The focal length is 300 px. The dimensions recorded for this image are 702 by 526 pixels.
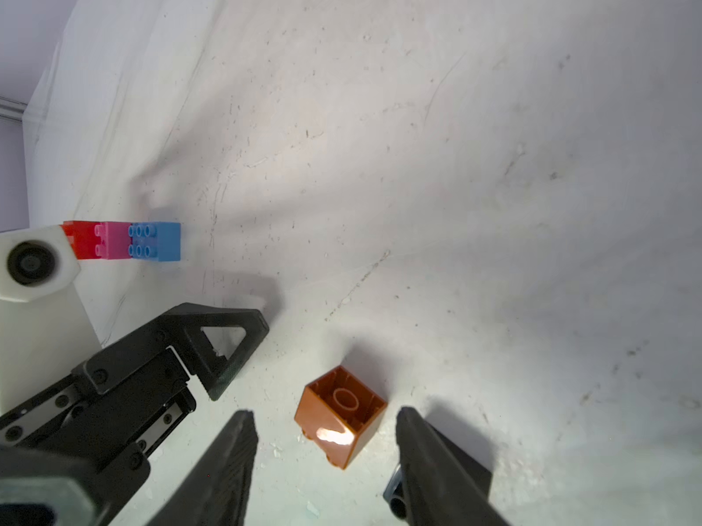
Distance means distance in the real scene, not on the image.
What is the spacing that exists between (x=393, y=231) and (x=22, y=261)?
180 millimetres

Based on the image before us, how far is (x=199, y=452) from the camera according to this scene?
0.242 meters

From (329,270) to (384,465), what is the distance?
0.322 ft

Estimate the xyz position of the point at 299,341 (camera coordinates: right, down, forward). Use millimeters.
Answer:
(-33, 45, 182)

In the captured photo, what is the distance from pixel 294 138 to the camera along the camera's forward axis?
17.8cm

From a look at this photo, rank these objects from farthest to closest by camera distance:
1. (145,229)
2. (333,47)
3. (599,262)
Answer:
1. (145,229)
2. (333,47)
3. (599,262)

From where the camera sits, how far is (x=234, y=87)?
0.670 feet

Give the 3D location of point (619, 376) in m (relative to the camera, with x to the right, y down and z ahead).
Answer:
(0.090, 0.036, 0.111)

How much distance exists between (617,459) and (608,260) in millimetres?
63

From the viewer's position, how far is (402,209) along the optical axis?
0.146m

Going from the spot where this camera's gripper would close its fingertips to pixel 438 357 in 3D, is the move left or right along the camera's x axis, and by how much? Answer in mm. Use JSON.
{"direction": "right", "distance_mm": 48}

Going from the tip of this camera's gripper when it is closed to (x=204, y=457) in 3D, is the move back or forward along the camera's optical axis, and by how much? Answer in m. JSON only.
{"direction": "back", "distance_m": 0.025}

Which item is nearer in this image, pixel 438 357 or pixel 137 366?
pixel 438 357

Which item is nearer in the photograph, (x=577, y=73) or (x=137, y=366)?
(x=577, y=73)

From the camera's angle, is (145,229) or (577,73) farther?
(145,229)

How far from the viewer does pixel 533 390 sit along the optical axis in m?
0.123

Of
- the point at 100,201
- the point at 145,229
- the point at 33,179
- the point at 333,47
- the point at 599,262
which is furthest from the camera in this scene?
the point at 33,179

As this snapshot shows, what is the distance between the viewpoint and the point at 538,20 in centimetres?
11.7

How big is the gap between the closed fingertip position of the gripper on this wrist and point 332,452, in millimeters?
48

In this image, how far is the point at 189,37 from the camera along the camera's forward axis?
9.09 inches

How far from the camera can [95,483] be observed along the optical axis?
81mm

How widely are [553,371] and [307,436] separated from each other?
10.7 centimetres

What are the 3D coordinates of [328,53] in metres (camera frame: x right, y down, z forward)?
(-0.013, -0.109, 0.163)

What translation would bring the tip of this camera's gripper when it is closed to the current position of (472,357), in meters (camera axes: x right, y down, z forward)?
(0.060, -0.011, 0.038)

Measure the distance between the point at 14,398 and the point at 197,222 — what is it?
14.5 centimetres

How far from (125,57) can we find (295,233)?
0.306 metres

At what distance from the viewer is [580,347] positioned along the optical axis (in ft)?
0.379
